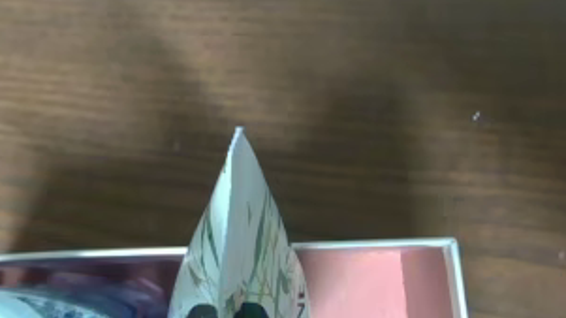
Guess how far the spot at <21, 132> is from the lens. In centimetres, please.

Approximately 29.4 centimeters.

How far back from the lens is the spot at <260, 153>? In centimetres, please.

It's about 29.3 centimeters away.

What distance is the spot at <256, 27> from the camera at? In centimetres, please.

Depth: 30.4 centimeters.

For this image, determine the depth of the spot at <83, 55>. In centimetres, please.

About 30.2 centimeters from the camera.

